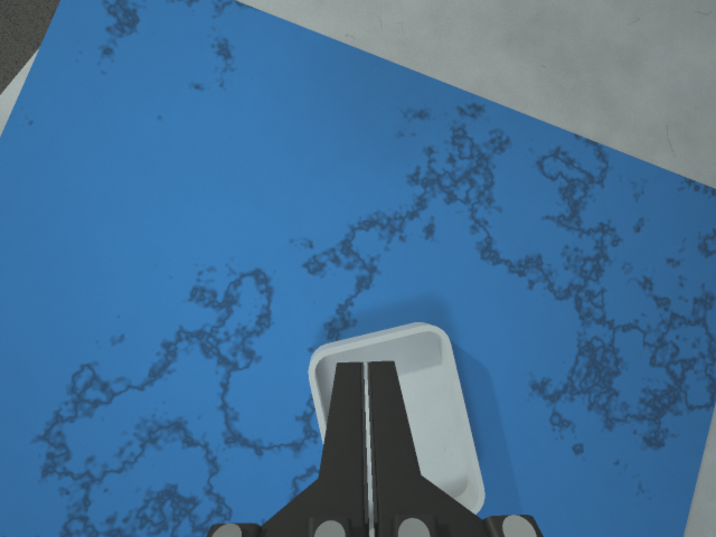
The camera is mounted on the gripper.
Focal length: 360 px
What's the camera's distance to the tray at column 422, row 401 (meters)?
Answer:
0.180 meters.
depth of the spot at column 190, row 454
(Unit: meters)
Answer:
0.171 meters.
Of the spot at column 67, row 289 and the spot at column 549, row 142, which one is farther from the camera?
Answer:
The spot at column 549, row 142.
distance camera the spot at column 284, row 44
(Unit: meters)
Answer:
0.186 meters.
